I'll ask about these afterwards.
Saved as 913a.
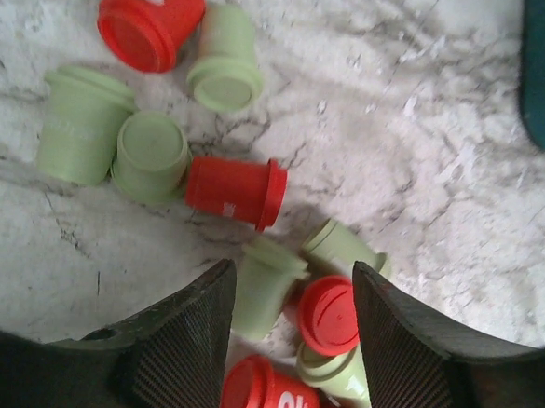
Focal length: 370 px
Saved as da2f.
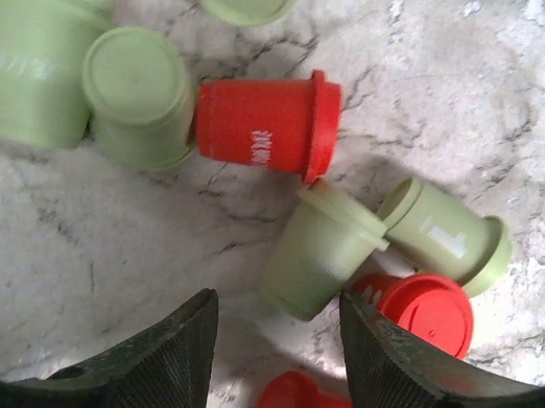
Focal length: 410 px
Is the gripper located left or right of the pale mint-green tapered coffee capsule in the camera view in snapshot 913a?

right

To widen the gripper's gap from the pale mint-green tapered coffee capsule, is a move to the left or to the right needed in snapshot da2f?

left

